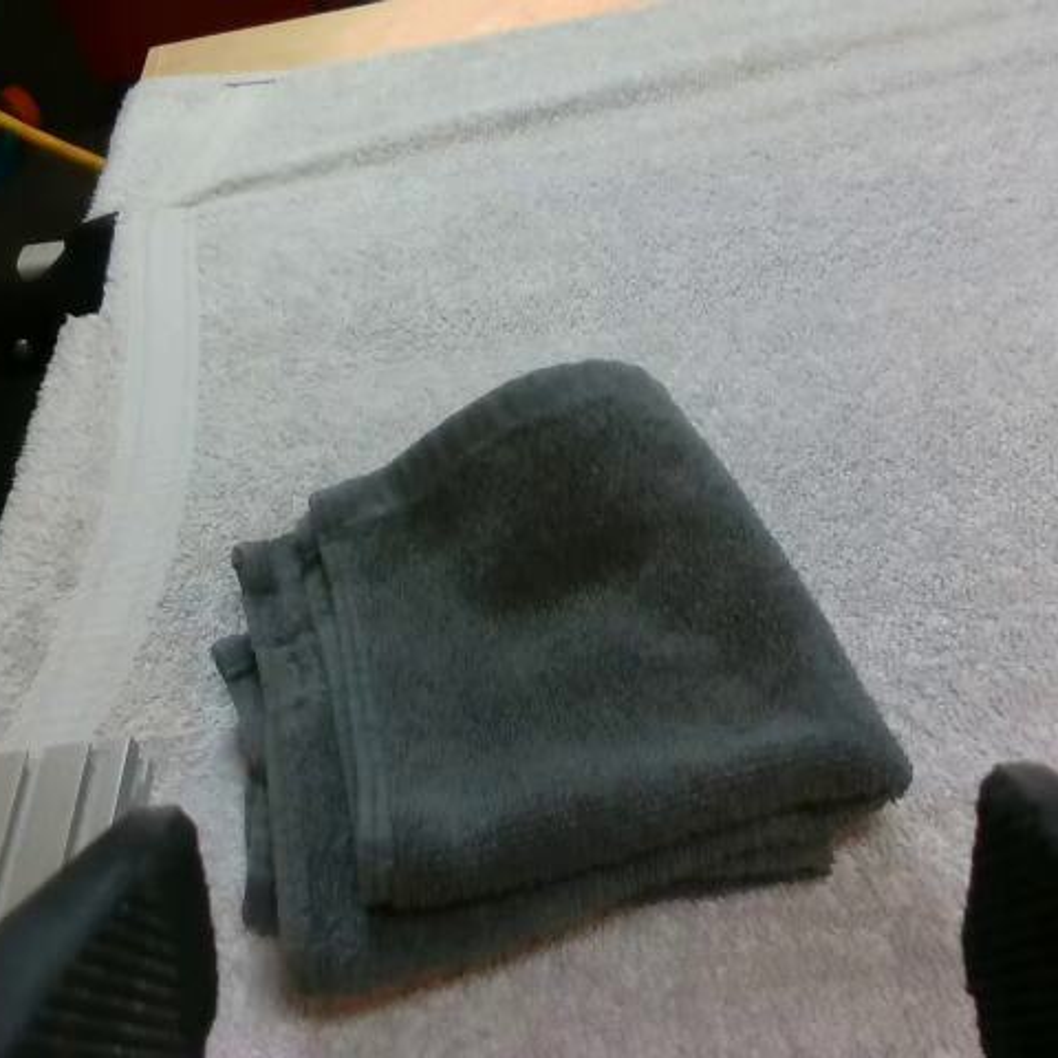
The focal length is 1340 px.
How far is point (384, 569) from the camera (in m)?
0.368
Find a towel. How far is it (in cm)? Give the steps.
Location: (558, 695)
Opposite edges: (250, 869), (784, 555)
Apparent span = sqrt((784 - 250)^2 + (869 - 555)^2) = 619 px
Real span: about 15.8 cm
Depth = focal length * real span / apparent span = 1340 * 15.8 / 619 = 34.2 cm
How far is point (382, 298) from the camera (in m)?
0.508
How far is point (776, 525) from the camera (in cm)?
40.1
